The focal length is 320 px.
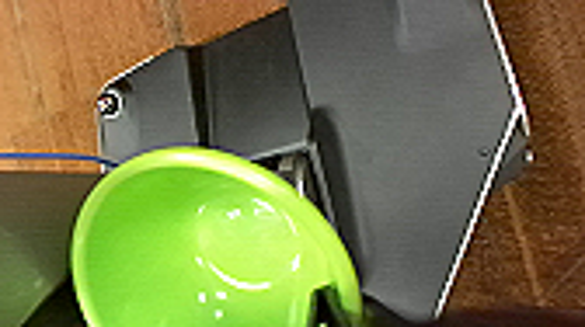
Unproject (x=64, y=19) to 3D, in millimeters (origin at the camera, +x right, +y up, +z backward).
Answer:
(-736, 469, -1017)

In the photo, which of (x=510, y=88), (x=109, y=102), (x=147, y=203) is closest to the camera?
(x=147, y=203)

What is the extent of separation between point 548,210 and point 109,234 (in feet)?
2.28

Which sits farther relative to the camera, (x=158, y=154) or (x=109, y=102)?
(x=109, y=102)

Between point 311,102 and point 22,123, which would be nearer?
point 311,102

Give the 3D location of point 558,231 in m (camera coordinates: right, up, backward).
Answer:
(0.480, -0.123, -0.565)

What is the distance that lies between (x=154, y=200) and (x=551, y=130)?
678mm

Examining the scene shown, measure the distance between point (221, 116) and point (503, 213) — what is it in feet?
1.80

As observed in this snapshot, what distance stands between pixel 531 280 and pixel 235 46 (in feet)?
2.25

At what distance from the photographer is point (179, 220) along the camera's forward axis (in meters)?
0.16

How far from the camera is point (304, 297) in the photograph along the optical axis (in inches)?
5.64

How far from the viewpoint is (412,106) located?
0.38 m

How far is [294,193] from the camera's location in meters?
0.12

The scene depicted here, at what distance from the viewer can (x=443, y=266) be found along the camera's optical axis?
349 mm

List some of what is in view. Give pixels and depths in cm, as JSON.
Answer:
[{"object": "light green bowl", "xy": [210, 245], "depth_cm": 16.3}]

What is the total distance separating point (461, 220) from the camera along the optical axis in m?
0.35

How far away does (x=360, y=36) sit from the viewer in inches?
16.08

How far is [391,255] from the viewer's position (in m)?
0.37
